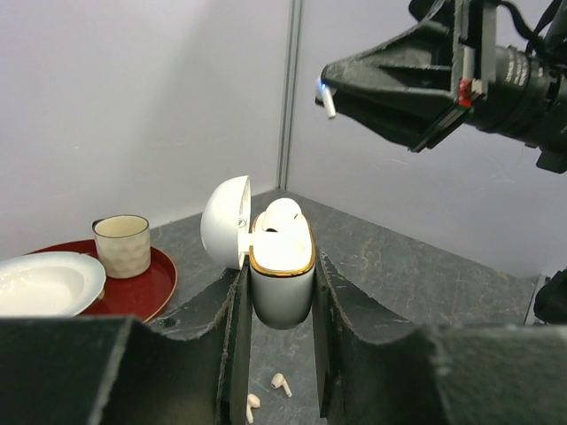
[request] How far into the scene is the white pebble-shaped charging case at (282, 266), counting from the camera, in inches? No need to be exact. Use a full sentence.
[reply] From the lens, the white pebble-shaped charging case at (282, 266) is about 5 inches away.
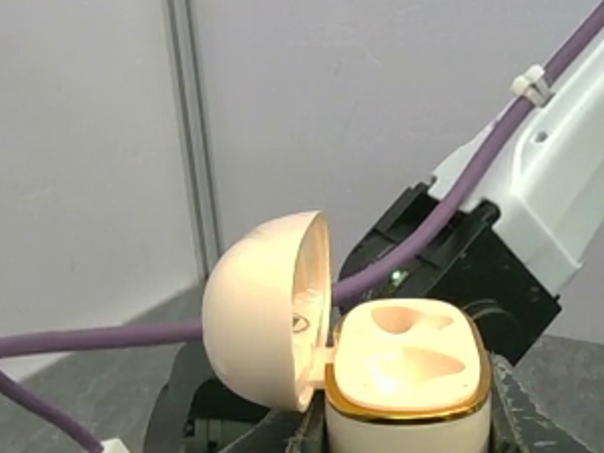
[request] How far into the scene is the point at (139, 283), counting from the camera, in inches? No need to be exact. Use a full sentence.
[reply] From the lens, the point at (139, 283) is about 41 inches away.
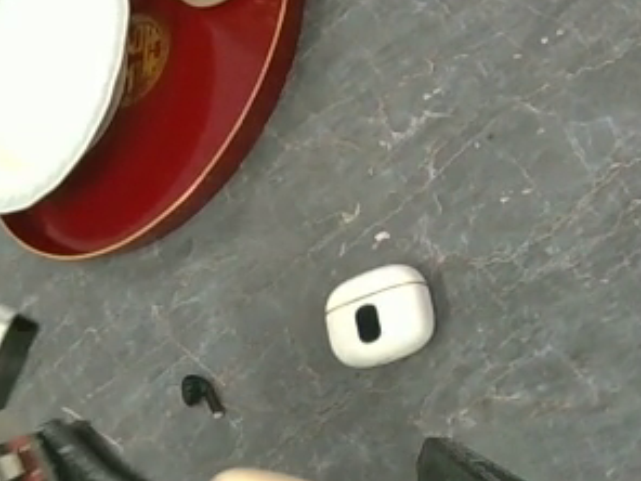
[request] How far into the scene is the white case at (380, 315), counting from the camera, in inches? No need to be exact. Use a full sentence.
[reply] From the lens, the white case at (380, 315) is about 16 inches away.
